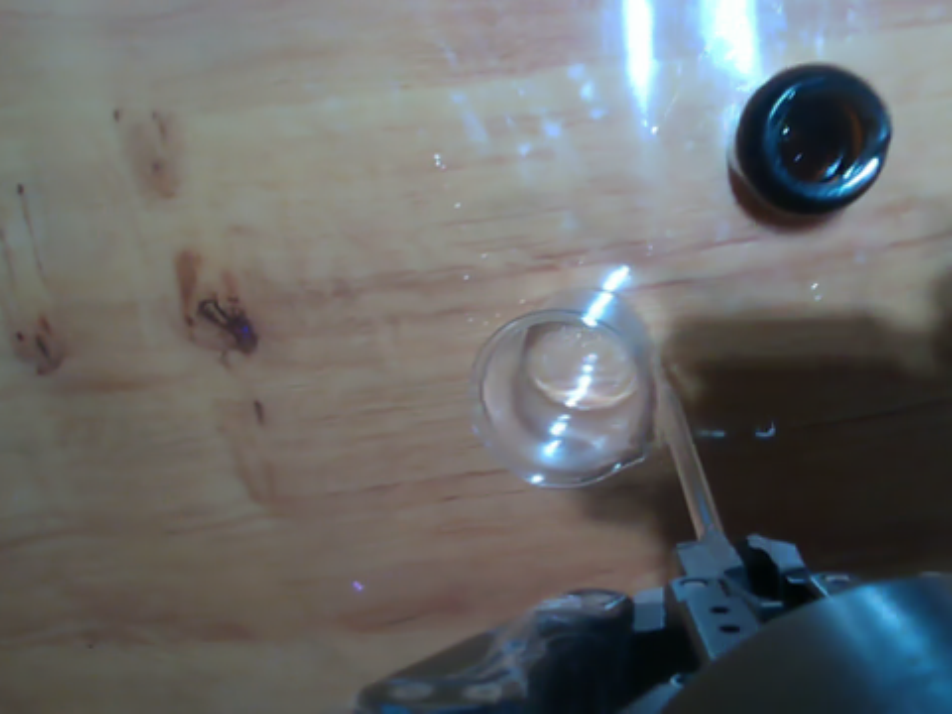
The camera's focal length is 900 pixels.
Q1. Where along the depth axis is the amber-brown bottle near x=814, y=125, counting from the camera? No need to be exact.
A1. 31 cm

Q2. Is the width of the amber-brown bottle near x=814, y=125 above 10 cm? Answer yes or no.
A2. no

